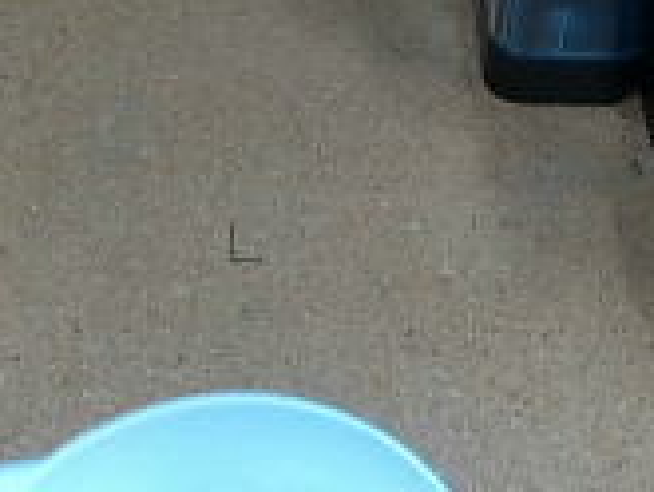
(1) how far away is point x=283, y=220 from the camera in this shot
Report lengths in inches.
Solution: The camera is 21 inches from point x=283, y=220.
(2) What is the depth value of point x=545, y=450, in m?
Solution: 0.46 meters.
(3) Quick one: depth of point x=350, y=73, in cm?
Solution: 60 centimeters.
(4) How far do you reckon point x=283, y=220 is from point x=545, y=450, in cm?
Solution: About 16 centimeters apart.
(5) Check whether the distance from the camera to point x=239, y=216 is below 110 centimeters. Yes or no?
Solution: yes
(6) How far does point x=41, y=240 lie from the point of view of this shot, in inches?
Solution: Around 21 inches.
